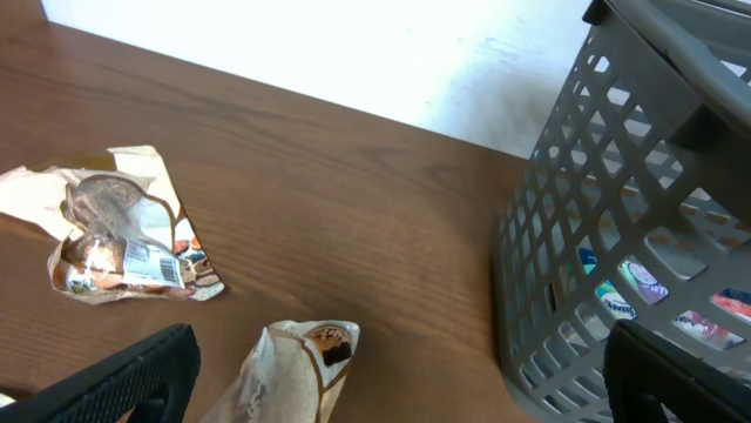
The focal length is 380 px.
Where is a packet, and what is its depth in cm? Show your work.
Location: (97, 199)
Endpoints: (47, 265), (177, 201)
Size in pixels = √((177 - 47)² + (265 - 201)²) = 145 px
True size ≈ 13.1 cm
Depth = focal length × true size / size in pixels = 380 × 13.1 / 145 = 34.3 cm
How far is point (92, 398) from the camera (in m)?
0.061
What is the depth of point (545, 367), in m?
0.270
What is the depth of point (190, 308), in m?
0.320
